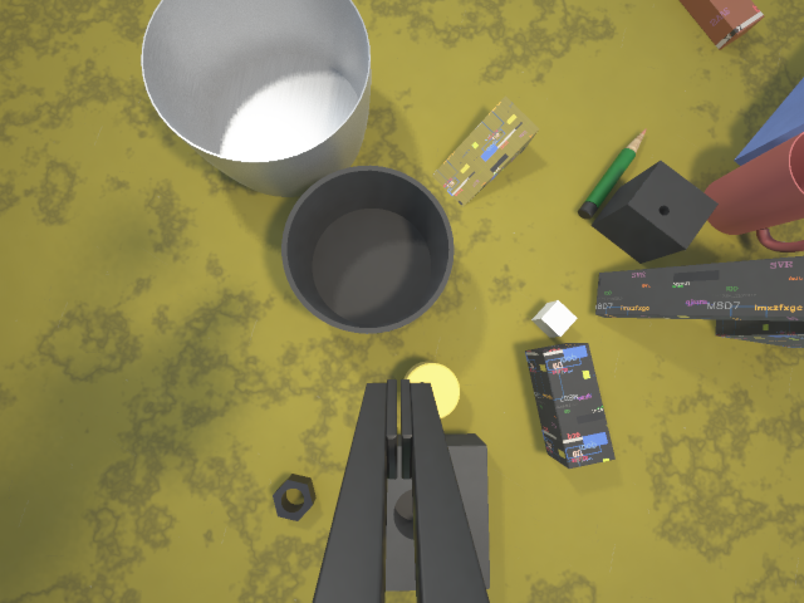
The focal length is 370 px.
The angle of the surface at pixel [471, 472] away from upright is 90°.
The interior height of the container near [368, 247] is 70mm.
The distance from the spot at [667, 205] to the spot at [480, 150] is 177mm.
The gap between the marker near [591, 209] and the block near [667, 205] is 6mm.
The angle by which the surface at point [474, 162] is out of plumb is 68°.
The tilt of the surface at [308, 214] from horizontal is 87°.
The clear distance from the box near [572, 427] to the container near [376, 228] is 107mm.
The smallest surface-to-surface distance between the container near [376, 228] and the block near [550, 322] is 103mm.
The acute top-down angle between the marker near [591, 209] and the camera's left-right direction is 53°.
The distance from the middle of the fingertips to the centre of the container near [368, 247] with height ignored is 93mm.
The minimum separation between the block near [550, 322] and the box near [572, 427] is 9mm.
